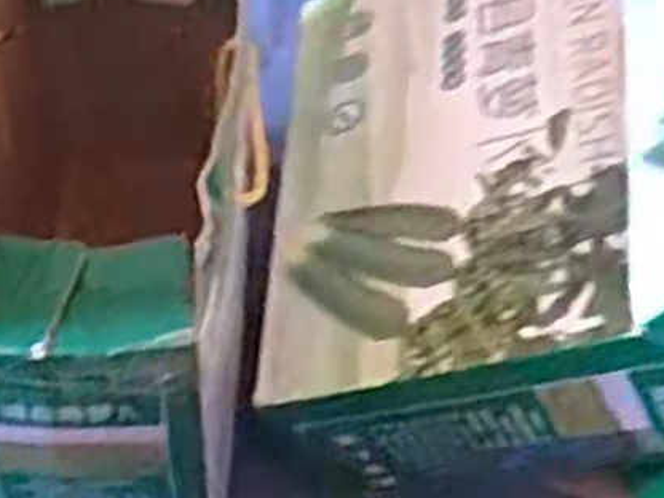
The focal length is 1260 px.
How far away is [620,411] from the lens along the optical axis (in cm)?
65.3

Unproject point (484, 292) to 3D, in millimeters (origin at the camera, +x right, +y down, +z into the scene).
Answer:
(80, 23, 678)

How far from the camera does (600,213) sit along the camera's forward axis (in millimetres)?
671

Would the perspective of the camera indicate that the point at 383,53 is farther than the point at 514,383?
Yes

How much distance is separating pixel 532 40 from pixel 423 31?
73 mm

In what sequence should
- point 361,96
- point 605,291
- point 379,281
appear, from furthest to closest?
point 361,96 → point 379,281 → point 605,291

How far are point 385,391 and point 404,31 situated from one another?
265mm

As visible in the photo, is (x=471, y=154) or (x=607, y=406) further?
(x=471, y=154)

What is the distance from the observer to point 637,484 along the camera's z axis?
748 mm

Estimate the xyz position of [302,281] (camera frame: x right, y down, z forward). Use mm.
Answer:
(-17, 19, 736)

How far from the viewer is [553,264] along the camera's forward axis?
2.187 feet

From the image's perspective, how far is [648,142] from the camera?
602mm

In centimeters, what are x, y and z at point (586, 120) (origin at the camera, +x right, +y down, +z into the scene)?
(14.2, -7.2, 71.8)

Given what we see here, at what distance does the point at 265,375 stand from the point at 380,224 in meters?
0.112

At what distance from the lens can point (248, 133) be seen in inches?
25.12

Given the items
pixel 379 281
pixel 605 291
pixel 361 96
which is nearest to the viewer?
pixel 605 291

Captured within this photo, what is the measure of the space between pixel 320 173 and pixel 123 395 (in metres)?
0.249

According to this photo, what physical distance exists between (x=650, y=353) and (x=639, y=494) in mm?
159

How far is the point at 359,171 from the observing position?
76.8 cm

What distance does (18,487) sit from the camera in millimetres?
642

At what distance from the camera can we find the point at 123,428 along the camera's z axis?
1.949 ft

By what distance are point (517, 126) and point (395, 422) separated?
0.185 m
